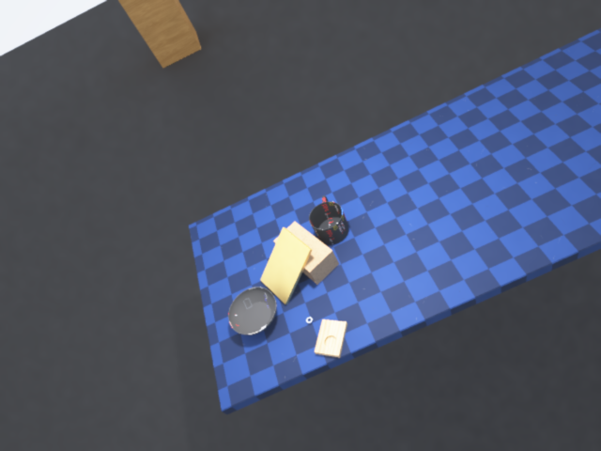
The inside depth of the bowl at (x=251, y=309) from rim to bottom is 2.9 cm.
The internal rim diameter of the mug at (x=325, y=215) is 8.0 cm.
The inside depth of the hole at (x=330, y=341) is 0.6 cm.
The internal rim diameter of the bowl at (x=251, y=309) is 11.4 cm.
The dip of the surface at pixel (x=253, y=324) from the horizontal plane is 2°.
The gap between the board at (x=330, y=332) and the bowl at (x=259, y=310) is 10.5 cm.
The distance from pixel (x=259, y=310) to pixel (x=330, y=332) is 18.4 cm.
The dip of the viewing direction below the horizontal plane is 49°.
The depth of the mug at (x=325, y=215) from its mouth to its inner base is 6.1 cm.
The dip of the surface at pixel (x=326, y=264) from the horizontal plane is 89°.
